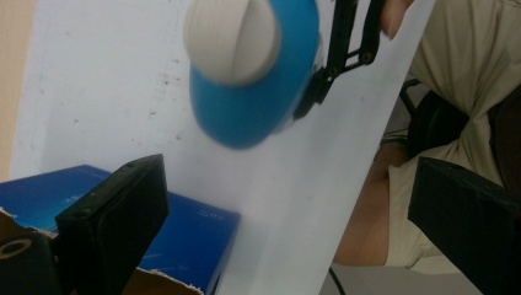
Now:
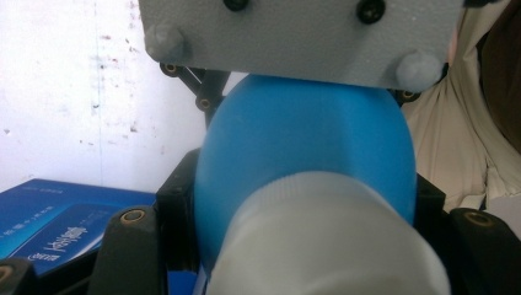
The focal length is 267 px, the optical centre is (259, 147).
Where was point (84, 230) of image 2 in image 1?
hidden
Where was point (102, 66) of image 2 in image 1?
[167, 82]
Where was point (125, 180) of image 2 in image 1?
hidden
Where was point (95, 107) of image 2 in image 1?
[152, 114]
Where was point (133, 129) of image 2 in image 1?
[178, 138]
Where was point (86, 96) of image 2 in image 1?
[148, 103]
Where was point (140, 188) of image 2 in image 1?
[171, 190]
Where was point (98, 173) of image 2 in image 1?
hidden
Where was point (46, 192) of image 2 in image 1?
[94, 176]
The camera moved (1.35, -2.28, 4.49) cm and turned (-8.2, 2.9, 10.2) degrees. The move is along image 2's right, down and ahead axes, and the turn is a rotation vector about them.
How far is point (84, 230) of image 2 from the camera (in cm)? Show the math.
In image 1: hidden, so can't triangulate
Depth by eye ≈ 25.3 cm
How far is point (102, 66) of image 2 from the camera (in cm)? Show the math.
In image 1: (167, 82)
Lens distortion: small
Corrected for the turn = (167, 82) rotated by (8.2, -2.9, -10.2) degrees = (133, 58)
Parallax in x = 133 - 102 = 31 px
Pixels from centre = 133 - 259 = -126 px
Depth = (focal length × move right - pixels from centre × move ahead) / parallax = (267 × 1.35 - (-126) × 4.49) / 31 = (360.45 - (-565.74)) / 31 = 926.19 / 31 = 29.9 cm
